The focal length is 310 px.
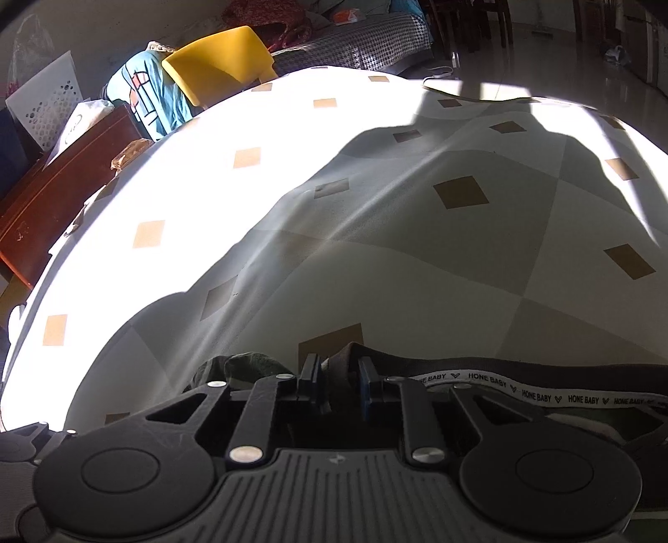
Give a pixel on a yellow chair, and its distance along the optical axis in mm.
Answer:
(217,62), 552 mm

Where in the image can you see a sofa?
(355, 45)

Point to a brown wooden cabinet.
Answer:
[58,196]

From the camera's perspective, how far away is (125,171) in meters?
0.42

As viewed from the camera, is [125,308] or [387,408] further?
[125,308]

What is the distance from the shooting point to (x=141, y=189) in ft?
1.29

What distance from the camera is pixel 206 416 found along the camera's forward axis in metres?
0.07

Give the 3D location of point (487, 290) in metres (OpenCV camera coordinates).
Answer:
(0.096, 0.001, 0.185)

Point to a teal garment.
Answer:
(150, 96)

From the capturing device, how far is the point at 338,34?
919 millimetres

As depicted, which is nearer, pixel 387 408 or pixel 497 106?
pixel 387 408

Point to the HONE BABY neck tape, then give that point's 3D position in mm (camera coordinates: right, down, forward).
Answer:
(538, 396), at (89, 48, 112)

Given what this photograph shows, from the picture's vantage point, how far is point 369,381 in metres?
0.10

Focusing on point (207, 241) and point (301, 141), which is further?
point (301, 141)

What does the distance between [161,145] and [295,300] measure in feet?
1.44

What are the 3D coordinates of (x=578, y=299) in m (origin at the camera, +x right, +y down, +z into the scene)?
(0.158, 0.006, 0.160)

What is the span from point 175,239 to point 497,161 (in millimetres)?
394

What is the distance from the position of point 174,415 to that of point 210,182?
408 mm

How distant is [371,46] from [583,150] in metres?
1.17

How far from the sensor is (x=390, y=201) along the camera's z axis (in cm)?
28.5

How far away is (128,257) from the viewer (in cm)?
33.9

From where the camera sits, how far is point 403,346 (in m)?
0.17
